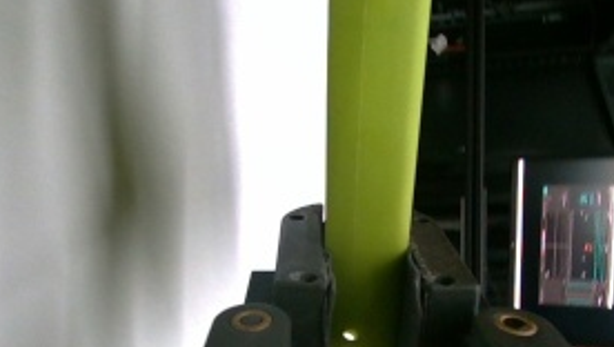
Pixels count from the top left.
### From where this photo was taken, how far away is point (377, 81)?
That's 76mm.

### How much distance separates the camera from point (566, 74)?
1406mm from the camera.

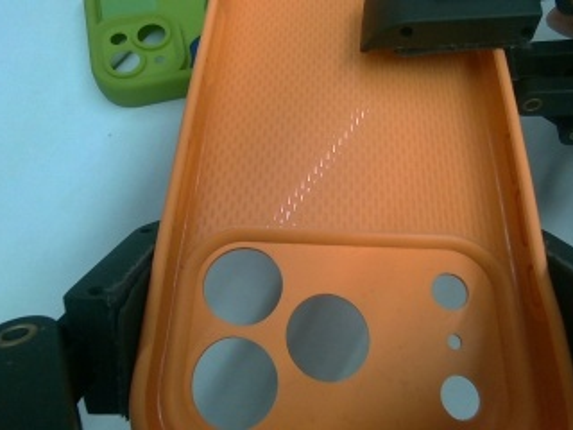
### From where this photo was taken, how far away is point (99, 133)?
That's 167mm.

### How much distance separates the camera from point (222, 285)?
147mm from the camera.

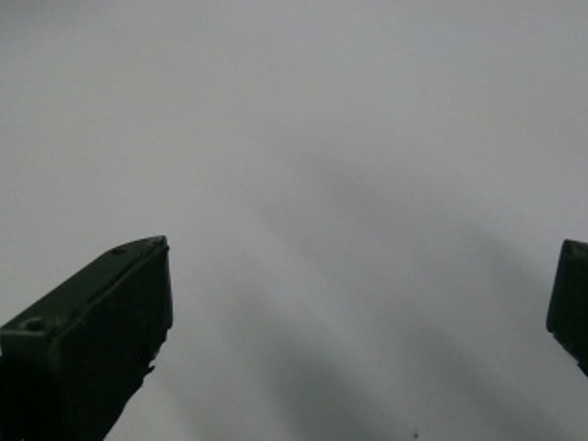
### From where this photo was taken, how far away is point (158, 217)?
That's 161mm.

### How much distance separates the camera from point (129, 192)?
170mm from the camera.

